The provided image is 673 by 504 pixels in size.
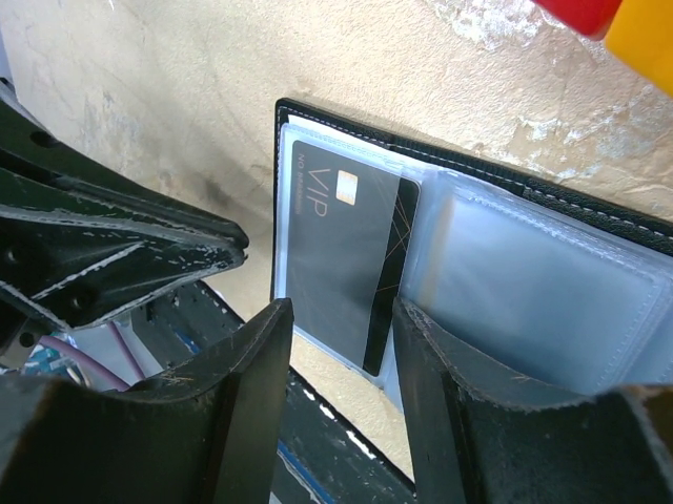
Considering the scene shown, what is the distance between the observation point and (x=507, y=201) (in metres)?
0.112

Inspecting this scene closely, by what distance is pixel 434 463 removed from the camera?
0.086 m

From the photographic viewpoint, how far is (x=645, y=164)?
92mm

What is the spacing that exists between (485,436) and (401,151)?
0.312ft

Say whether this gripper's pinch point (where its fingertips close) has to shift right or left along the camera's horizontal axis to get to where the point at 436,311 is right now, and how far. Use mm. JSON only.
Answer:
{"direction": "right", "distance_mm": 32}

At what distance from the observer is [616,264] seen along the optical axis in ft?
0.318

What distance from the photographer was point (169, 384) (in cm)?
7.1

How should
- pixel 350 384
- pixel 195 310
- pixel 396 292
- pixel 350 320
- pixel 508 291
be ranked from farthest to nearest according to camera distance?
pixel 195 310, pixel 350 384, pixel 350 320, pixel 396 292, pixel 508 291

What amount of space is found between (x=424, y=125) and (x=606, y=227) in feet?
0.191

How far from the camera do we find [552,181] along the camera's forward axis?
106 mm

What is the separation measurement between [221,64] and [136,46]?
0.088 metres

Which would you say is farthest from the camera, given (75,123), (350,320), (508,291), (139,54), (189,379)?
(75,123)

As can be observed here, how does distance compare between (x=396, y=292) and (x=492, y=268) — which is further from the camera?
(x=396, y=292)

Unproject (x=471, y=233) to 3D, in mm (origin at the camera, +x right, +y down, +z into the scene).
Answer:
(37, -7, 121)

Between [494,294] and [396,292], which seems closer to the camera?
[494,294]

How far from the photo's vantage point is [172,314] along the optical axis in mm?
311

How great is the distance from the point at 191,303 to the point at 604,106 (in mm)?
261

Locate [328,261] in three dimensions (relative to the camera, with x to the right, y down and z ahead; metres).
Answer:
(-0.006, 0.001, 0.166)

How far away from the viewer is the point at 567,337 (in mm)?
109

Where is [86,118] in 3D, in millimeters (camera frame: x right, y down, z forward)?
(-205, -112, 325)

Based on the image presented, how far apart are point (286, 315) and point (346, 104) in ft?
0.249

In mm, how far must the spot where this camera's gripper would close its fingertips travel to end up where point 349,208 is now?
36

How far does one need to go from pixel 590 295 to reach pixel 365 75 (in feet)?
0.311

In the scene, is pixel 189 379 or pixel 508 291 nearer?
pixel 189 379

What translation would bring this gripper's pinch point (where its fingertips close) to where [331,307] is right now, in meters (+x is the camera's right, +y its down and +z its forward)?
(-0.004, 0.003, 0.025)

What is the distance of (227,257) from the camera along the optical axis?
160 mm

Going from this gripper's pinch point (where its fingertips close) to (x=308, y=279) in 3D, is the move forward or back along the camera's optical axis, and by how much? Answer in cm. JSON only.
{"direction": "forward", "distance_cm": 2.9}
